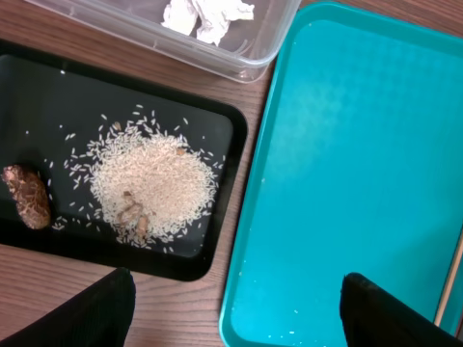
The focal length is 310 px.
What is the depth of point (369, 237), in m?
0.382
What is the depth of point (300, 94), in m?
0.348
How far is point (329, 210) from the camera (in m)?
0.371
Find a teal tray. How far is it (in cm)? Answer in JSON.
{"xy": [397, 105], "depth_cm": 36.2}
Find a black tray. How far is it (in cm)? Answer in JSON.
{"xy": [20, 91], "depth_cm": 31.2}
